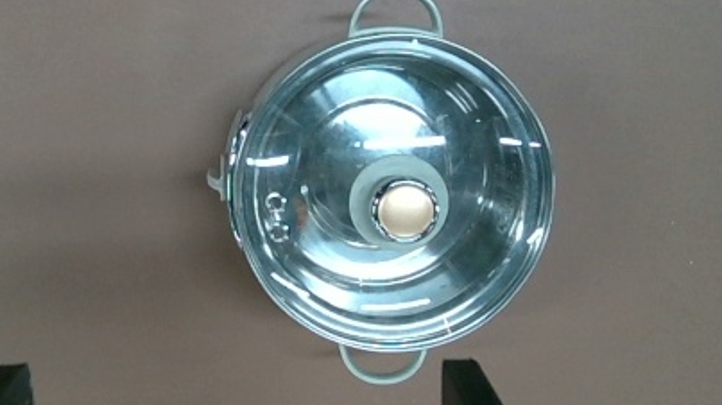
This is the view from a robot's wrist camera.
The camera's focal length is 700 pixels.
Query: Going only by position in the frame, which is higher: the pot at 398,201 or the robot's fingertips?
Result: the pot at 398,201
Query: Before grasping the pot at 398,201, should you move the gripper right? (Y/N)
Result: Y
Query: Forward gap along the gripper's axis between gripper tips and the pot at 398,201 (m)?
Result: 0.300 m
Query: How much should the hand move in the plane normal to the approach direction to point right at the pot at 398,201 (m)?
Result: right 0.091 m, down 0.029 m
